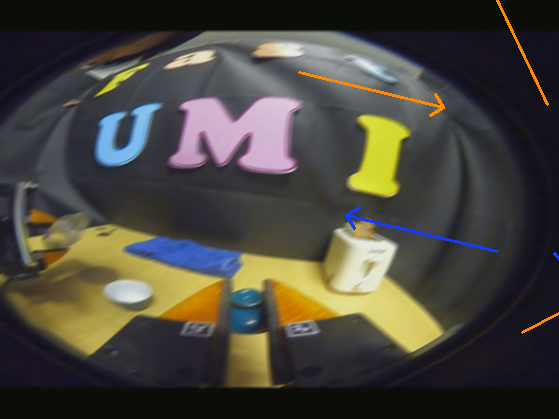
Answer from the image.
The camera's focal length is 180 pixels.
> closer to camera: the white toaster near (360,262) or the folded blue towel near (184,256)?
the white toaster
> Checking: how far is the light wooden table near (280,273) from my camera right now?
43.6 cm
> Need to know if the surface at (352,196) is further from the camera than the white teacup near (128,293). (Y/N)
Y
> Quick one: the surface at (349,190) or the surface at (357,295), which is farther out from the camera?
the surface at (349,190)
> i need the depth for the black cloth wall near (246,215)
50.2 cm
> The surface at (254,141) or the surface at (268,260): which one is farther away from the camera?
the surface at (268,260)
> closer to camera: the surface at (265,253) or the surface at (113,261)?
the surface at (113,261)
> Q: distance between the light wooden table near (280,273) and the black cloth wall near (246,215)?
20.8 cm
